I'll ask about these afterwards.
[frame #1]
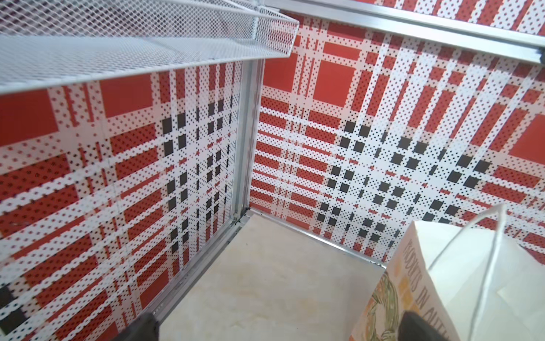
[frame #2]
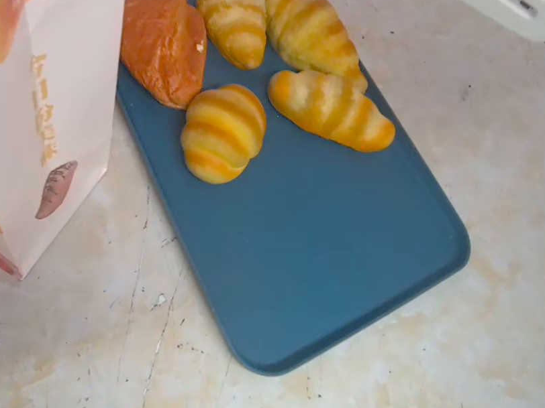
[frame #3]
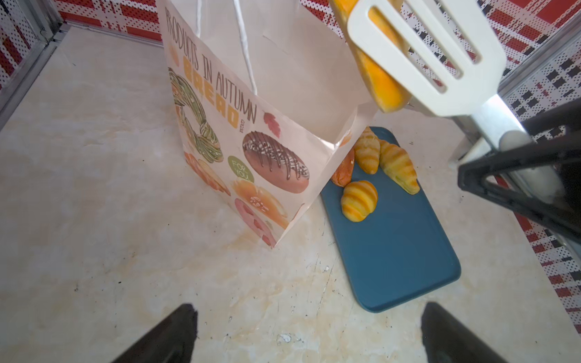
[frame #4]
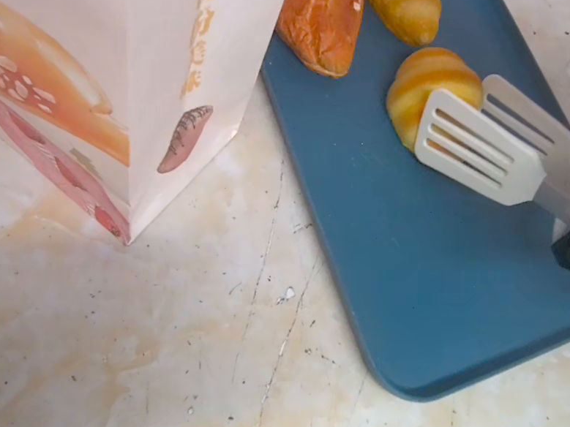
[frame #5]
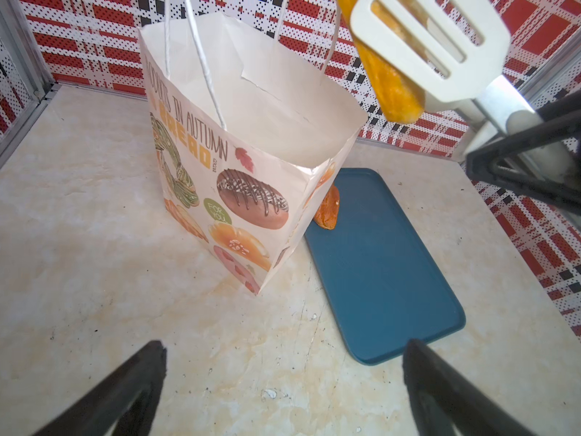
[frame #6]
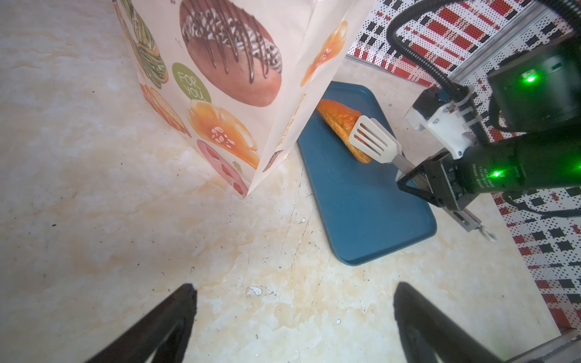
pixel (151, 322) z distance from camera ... 3 inches
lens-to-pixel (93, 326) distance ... 8 inches
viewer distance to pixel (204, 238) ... 11 inches
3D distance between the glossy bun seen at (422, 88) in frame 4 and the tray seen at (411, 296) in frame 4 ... 5 inches
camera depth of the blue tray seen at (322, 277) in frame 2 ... 16 inches
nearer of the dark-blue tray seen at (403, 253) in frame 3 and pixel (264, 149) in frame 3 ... pixel (264, 149) in frame 3
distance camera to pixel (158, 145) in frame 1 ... 15 inches
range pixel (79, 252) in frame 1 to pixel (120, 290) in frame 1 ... 5 inches
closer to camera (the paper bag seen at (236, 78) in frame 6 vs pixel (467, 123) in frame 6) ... the paper bag seen at (236, 78) in frame 6
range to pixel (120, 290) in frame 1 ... 15 inches
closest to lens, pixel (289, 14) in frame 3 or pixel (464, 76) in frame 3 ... pixel (464, 76) in frame 3
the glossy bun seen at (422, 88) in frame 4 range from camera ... 13 inches
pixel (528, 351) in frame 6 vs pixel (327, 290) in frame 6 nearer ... pixel (327, 290) in frame 6
